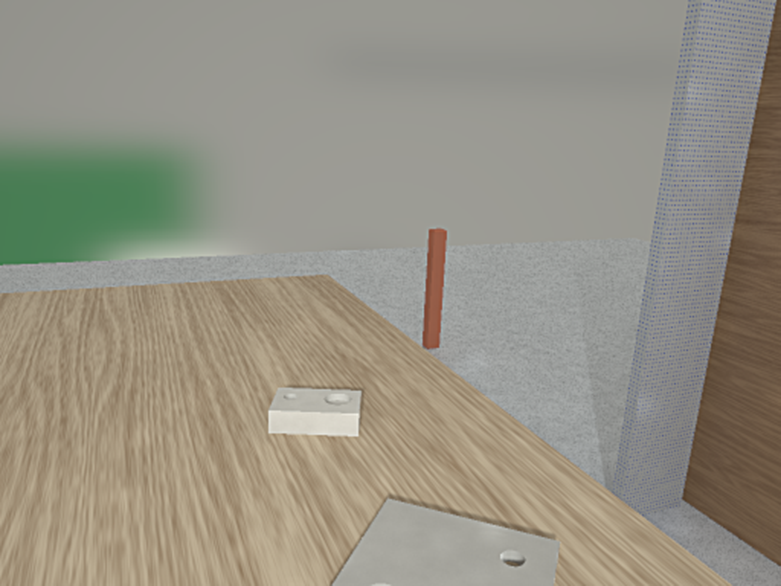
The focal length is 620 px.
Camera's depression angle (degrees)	15
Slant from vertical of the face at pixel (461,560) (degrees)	90
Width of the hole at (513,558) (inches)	0.6
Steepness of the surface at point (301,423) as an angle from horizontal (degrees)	90
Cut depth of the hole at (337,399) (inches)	0.3
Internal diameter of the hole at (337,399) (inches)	1.1
